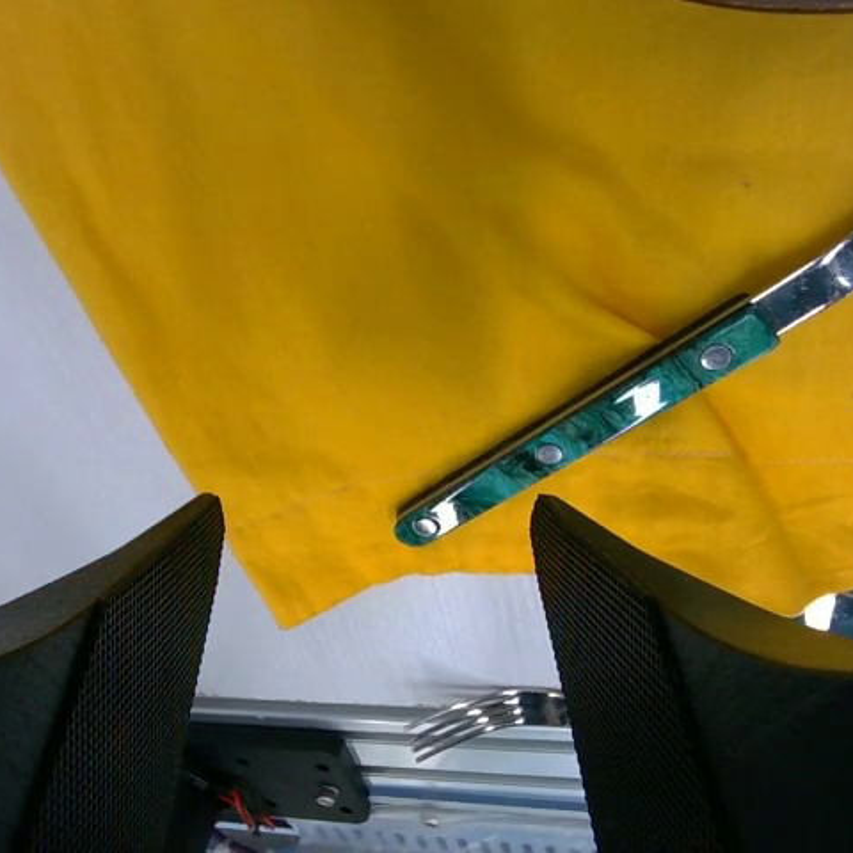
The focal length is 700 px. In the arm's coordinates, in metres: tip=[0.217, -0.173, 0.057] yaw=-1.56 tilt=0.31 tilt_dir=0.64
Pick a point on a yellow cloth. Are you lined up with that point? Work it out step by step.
Yellow cloth: pixel (356, 231)
Spot straight below the gripper: (406, 405)
Gap right in the picture ≈ -0.012 m
Gap up in the picture ≈ 0.046 m
Picture right, in the arm's axes = (cos(yaw), sin(yaw)) = (cos(-1.56), sin(-1.56)) = (0.011, -1.000)
Picture up, in the arm's axes = (-sin(yaw), cos(yaw)) = (1.000, 0.011)
Move = gap right * picture right + gap up * picture up = -0.012 * (0.011, -1.000) + 0.046 * (1.000, 0.011) = (0.046, 0.013) m
Target = tip + move = (0.217, -0.173) + (0.046, 0.013) = (0.263, -0.160) m
Length of the move = sqrt(0.046^2 + 0.013^2) = 0.048 m
Lined up (within 0.02 m)? 0.048 >= 0.02, so no
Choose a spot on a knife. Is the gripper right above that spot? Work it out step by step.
Knife: pixel (747, 327)
Spot straight below the gripper: (406, 405)
Gap right in the picture ≈ 0.074 m
Gap up in the picture ≈ 0.033 m
Picture right, in the arm's axes = (cos(yaw), sin(yaw)) = (cos(-1.56), sin(-1.56)) = (0.011, -1.000)
Picture up, in the arm's axes = (-sin(yaw), cos(yaw)) = (1.000, 0.011)
Move = gap right * picture right + gap up * picture up = 0.074 * (0.011, -1.000) + 0.033 * (1.000, 0.011) = (0.034, -0.074) m
Target = tip + move = (0.217, -0.173) + (0.034, -0.074) = (0.251, -0.247) m
Length of the move = sqrt(0.034^2 + (-0.074)^2) = 0.081 m
Lined up (within 0.02 m)? 0.081 >= 0.02, so no
